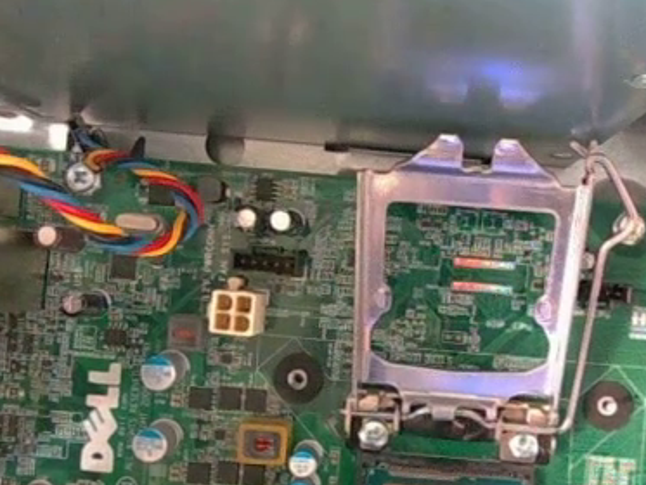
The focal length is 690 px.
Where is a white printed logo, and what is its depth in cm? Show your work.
Location: (97, 458)
Endpoints: (96, 472), (105, 370)
Span in pixels = sqrt((105 - 96)**2 + (472 - 370)**2) = 102 px
True span ~ 2.5 cm
Distance from the camera = focal length * true span / span in pixels = 690 * 2.5 / 102 = 16.9 cm
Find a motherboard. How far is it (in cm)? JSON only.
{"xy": [158, 423], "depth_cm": 16.3}
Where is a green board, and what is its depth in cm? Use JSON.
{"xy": [38, 355], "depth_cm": 16.6}
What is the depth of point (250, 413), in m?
0.167
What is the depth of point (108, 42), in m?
0.106
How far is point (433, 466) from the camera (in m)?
0.164
